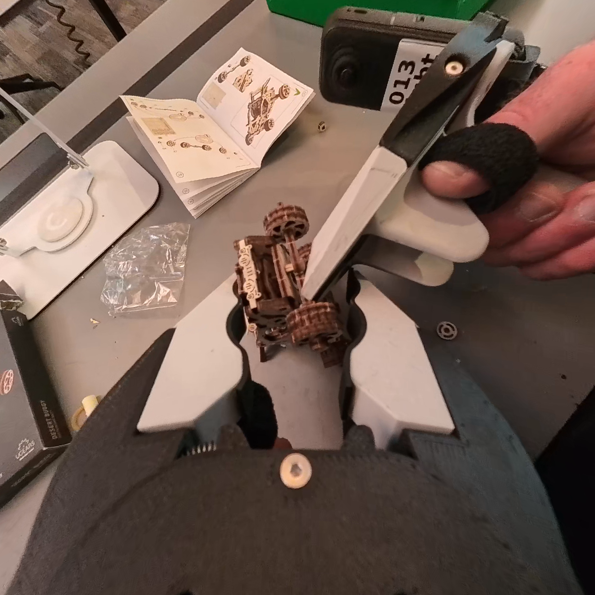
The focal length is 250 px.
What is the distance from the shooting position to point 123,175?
31.0 cm

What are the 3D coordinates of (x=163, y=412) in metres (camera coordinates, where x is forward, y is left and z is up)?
(0.064, 0.034, -0.029)

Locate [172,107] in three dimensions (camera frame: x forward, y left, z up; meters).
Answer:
(0.298, 0.150, 0.227)

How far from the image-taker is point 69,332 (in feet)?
0.840

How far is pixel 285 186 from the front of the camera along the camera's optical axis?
0.832ft

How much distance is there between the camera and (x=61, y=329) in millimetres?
259

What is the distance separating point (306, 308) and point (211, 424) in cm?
5.0

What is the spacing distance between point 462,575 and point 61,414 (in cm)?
30.9

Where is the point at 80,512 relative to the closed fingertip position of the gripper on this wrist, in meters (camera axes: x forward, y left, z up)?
(-0.105, 0.041, -0.056)

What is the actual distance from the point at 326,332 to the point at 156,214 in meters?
0.274

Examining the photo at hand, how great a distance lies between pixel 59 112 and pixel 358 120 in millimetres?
485

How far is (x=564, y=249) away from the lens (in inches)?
4.44

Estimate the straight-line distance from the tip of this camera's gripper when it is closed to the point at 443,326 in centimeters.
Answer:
11.2

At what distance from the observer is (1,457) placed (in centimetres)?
19.9

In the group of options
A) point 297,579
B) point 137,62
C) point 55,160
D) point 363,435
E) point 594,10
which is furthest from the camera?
point 137,62

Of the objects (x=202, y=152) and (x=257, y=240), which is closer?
(x=257, y=240)

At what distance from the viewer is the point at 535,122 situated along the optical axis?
3.57 inches

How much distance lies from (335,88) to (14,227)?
427 millimetres

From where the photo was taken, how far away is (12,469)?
0.194m

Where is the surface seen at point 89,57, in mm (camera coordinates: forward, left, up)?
(1961, 1632, 1888)

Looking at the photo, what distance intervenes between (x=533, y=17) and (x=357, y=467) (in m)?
0.434

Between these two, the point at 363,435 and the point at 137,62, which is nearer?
the point at 363,435

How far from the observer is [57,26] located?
2.277 m

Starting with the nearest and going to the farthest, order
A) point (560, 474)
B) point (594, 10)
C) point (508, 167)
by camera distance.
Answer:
point (508, 167)
point (560, 474)
point (594, 10)

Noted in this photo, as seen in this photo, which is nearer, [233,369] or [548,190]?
[233,369]

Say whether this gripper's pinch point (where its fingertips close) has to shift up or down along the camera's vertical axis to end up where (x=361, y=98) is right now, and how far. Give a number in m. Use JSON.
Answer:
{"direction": "up", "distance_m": 0.120}

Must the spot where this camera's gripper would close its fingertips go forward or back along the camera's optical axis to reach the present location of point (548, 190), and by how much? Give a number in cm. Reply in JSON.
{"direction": "back", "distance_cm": 4.9}
